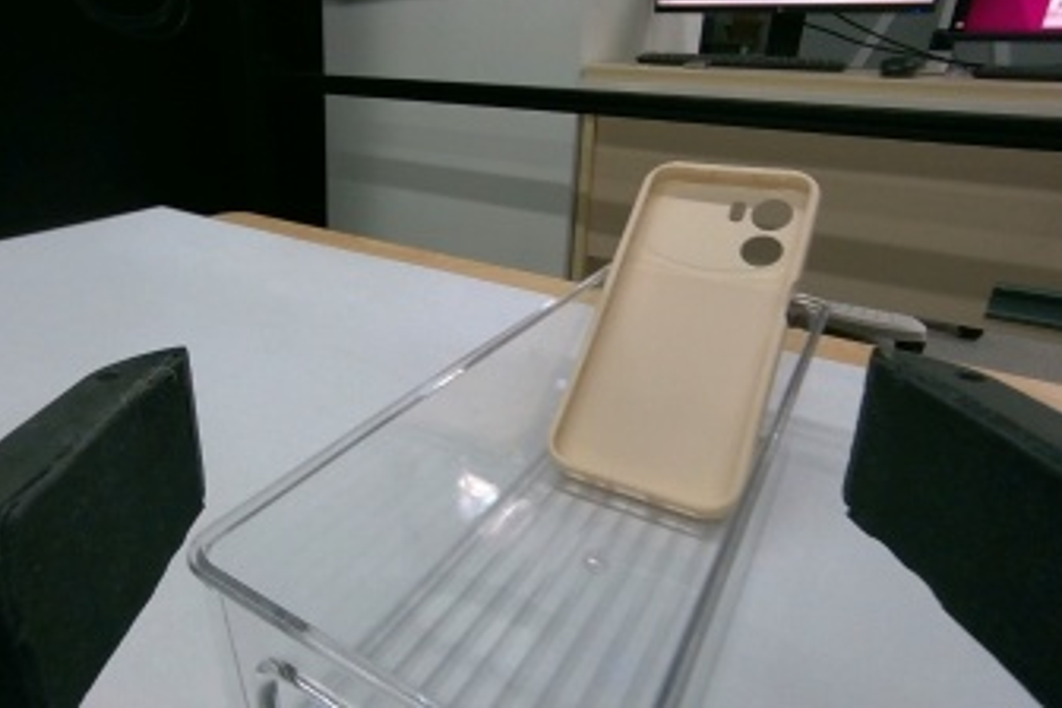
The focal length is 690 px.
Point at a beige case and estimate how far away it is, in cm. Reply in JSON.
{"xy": [655, 434], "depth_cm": 28.4}
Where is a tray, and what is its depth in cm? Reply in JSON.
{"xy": [431, 573], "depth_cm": 23.8}
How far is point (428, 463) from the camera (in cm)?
22.4
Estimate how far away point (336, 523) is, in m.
0.190
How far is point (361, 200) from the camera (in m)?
1.888
